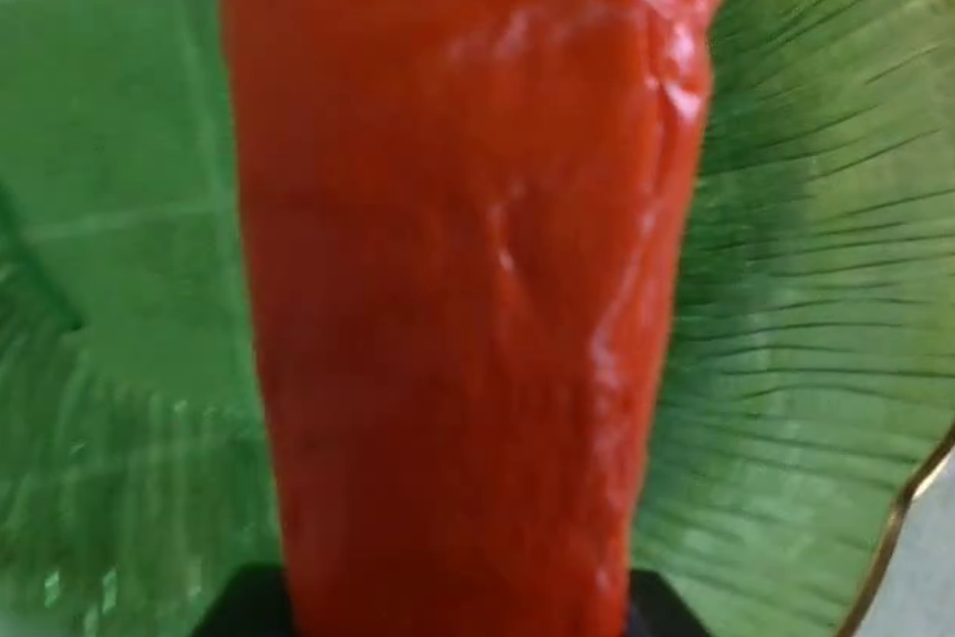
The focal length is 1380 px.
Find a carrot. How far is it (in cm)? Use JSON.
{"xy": [475, 221], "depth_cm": 8.1}
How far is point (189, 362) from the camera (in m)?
0.230
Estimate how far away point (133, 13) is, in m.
0.232
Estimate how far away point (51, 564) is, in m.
0.220
